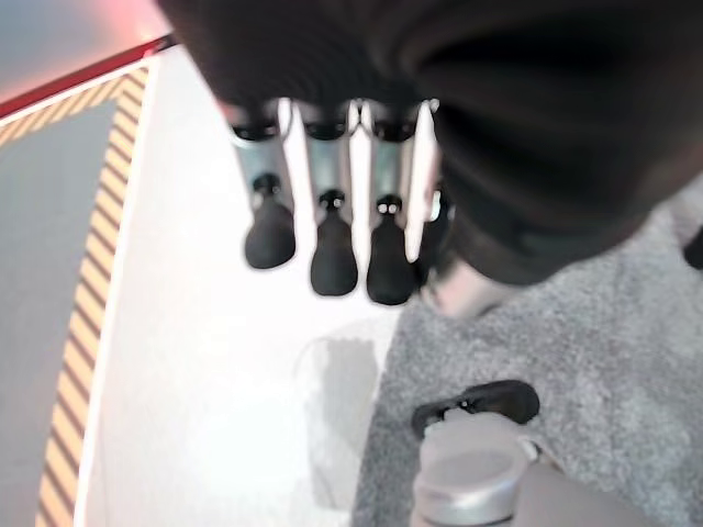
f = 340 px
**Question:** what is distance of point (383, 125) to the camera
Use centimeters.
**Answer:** Roughly 9.9 centimeters.

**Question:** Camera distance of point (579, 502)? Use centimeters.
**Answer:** Roughly 17.8 centimeters.

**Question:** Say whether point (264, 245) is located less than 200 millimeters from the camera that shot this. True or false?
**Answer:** True.

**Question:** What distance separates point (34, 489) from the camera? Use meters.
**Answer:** Roughly 0.645 meters.

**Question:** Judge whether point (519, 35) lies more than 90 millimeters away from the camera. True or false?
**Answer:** False.

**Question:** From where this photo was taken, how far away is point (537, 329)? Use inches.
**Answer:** Roughly 22.7 inches.

